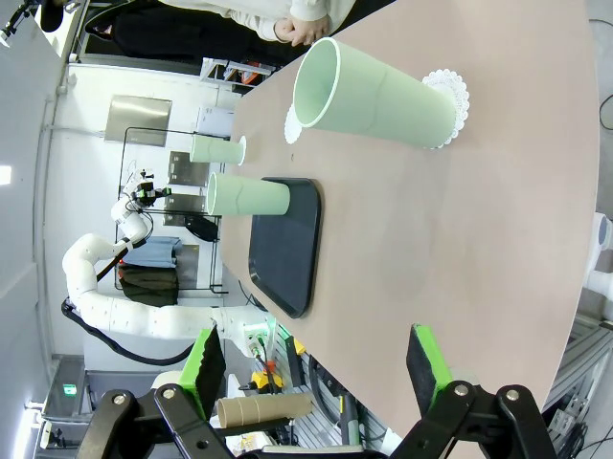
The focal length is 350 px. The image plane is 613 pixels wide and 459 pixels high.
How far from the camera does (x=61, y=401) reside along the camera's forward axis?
328.8cm

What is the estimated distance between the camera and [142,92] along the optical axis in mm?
3702

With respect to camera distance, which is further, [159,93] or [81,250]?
[159,93]

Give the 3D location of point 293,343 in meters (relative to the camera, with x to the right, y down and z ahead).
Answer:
(-0.040, 0.303, 0.968)

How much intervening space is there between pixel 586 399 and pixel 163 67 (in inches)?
189.95

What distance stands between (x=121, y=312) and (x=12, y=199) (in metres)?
2.75

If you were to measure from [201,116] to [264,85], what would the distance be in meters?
3.53

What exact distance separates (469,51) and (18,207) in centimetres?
384.1

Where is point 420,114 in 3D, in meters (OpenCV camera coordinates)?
(0.110, -0.122, 0.315)

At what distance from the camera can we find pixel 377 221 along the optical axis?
458mm

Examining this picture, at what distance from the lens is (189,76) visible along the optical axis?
393.0 cm

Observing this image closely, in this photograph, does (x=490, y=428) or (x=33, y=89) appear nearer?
(x=490, y=428)

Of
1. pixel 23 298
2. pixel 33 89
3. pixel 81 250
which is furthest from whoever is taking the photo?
pixel 23 298

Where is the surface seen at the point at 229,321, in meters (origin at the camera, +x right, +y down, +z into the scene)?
(-0.256, 0.274, 1.103)

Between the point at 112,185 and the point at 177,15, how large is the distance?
8.398ft

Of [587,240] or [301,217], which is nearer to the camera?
[587,240]

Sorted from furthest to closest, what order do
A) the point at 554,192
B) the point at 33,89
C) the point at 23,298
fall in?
the point at 23,298 → the point at 33,89 → the point at 554,192

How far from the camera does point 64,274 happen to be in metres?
3.57

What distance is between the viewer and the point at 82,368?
3.72 metres

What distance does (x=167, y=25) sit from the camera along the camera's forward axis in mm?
1839

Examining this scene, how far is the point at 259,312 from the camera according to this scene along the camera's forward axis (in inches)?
45.58

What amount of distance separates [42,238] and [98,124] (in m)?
1.54

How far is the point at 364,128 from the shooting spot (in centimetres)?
31.1
